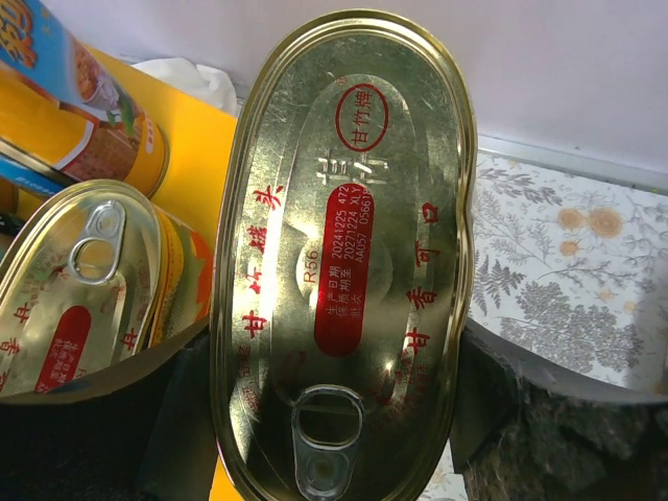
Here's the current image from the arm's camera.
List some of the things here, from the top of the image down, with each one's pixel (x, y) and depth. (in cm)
- white plastic bag: [212, 86], 60.2 cm
- yellow box: [199, 136], 21.0 cm

